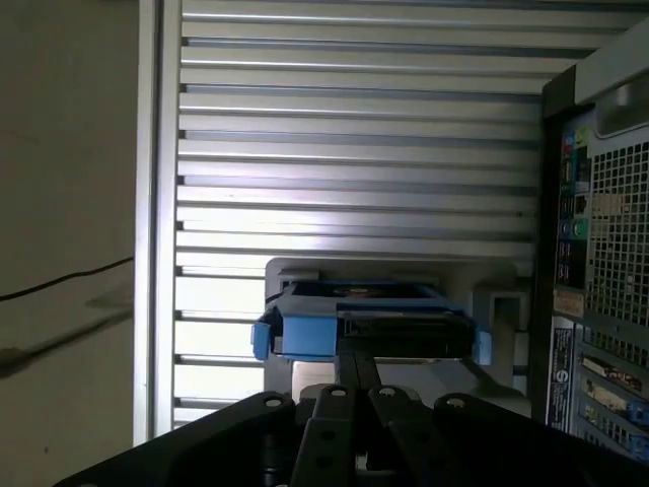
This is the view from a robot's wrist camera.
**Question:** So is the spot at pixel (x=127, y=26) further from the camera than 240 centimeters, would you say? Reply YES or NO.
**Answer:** NO

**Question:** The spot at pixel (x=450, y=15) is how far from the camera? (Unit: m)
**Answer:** 0.339 meters

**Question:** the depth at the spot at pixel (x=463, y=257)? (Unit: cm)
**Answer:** 34.8 centimeters

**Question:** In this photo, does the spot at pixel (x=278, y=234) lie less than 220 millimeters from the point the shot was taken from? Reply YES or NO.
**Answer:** NO

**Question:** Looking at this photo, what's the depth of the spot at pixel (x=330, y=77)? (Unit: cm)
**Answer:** 34.3 centimeters

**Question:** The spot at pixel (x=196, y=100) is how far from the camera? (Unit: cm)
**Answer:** 34.6 centimeters

